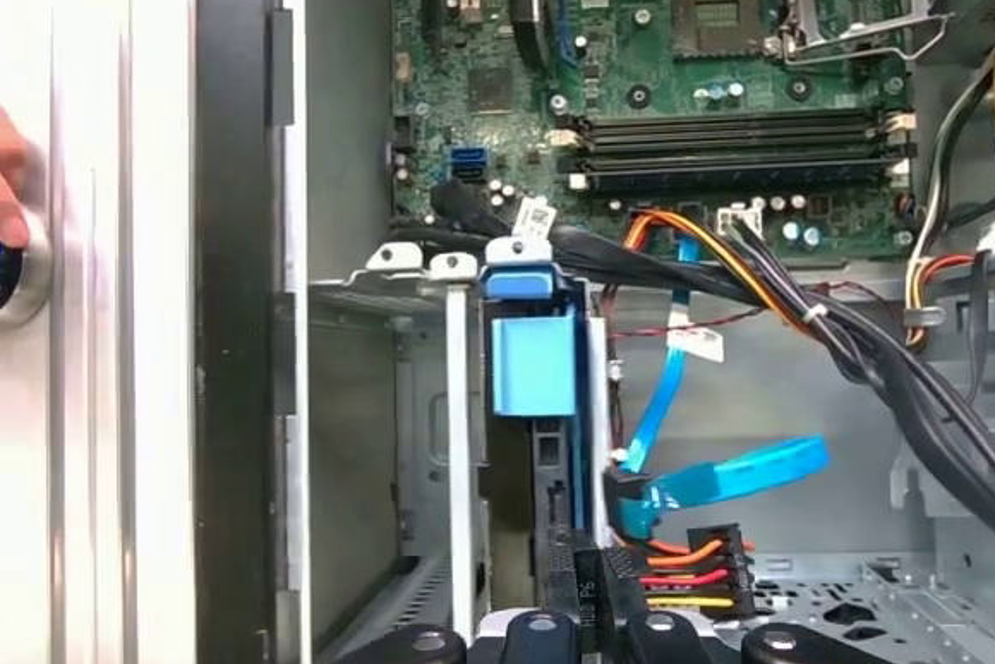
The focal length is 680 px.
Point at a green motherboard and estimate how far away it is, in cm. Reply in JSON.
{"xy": [661, 4], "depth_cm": 32.6}
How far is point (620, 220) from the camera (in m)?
0.321
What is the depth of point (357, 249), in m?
0.271
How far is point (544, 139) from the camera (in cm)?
32.7
